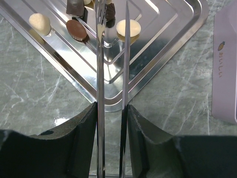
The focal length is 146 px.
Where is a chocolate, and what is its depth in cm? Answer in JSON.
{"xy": [76, 29], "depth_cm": 23.2}
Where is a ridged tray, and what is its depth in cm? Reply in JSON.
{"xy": [166, 48], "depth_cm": 24.7}
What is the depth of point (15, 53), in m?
0.249
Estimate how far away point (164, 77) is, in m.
0.250
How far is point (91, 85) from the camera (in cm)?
24.9
